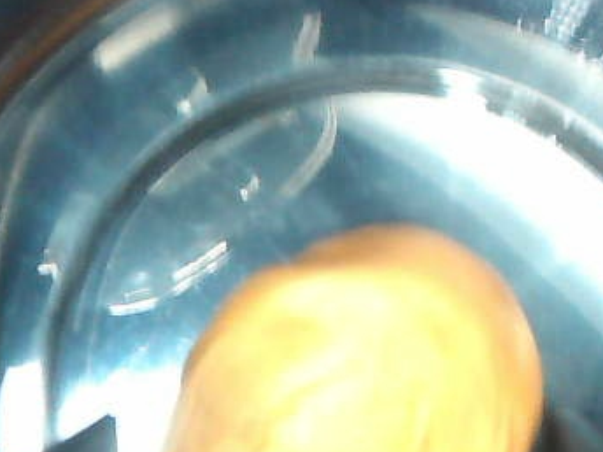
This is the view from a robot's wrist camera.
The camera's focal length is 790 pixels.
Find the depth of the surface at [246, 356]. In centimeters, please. 9.5
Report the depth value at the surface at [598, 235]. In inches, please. 6.4
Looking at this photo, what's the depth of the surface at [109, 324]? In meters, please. 0.177
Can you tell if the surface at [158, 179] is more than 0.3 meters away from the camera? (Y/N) N.
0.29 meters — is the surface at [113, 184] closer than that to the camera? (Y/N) Y.
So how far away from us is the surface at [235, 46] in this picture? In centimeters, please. 16.3
